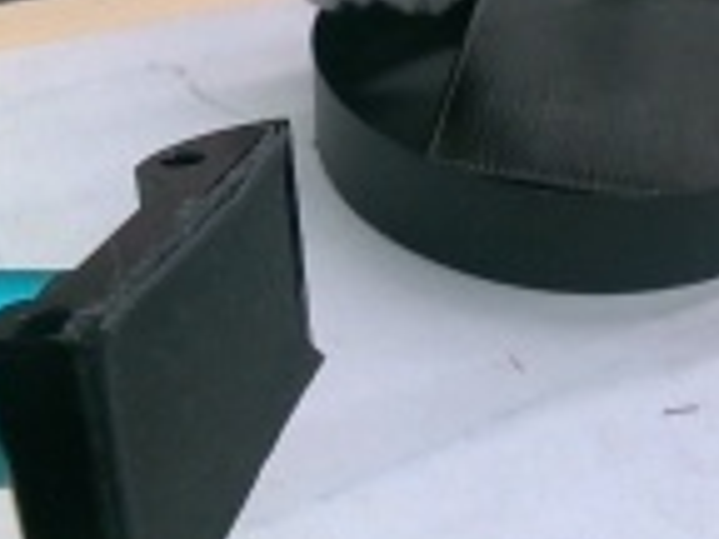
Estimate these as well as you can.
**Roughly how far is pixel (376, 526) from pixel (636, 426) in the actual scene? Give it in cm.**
5.8 cm

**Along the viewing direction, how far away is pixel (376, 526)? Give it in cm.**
21.4 cm

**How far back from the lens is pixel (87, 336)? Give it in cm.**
7.3 cm

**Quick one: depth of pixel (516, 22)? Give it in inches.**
12.8 in

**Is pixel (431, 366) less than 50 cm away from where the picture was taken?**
yes

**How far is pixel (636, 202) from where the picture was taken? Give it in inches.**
9.6 in

